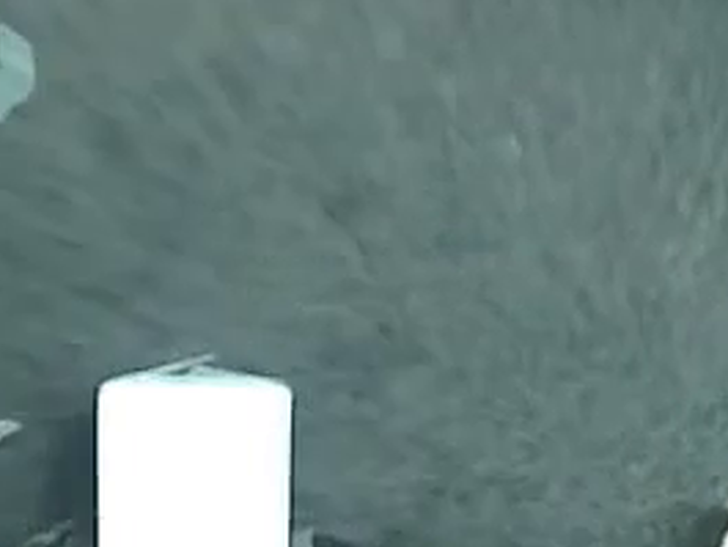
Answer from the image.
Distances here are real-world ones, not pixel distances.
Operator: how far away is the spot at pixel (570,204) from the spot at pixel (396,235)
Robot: 0.021 m
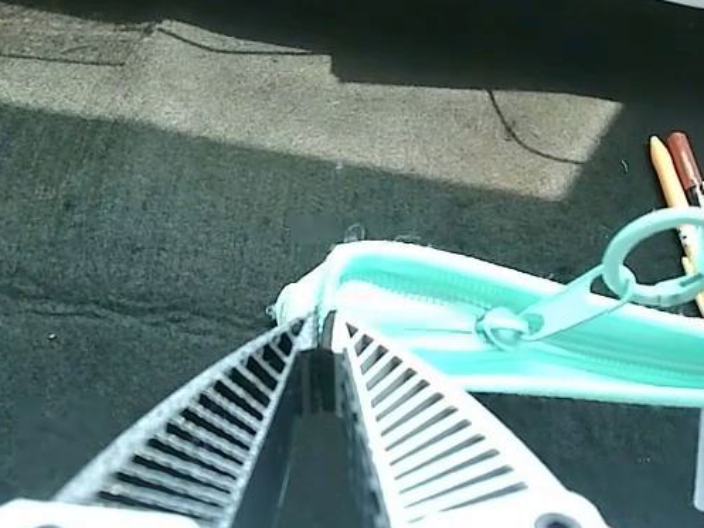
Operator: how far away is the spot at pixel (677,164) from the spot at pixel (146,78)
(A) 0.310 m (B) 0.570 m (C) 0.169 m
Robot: (A) 0.310 m
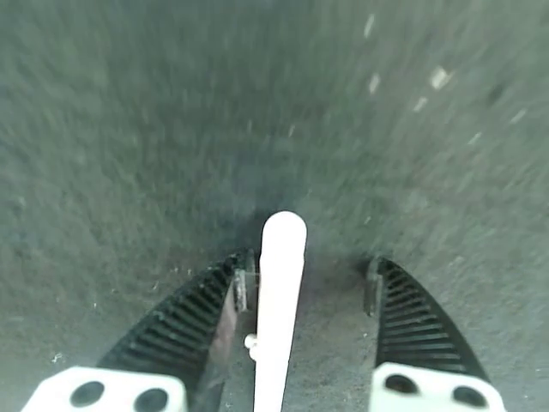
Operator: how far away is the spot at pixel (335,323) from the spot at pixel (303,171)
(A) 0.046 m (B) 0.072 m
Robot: (B) 0.072 m
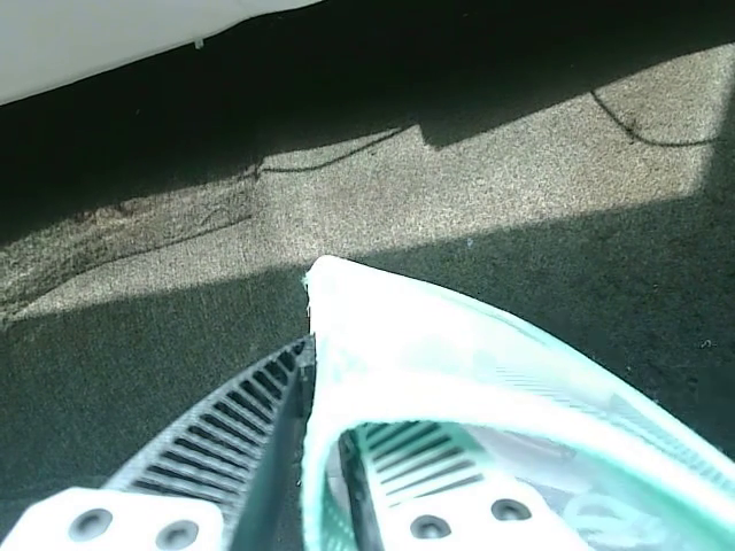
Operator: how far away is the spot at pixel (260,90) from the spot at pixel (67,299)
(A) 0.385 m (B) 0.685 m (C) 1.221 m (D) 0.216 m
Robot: (D) 0.216 m
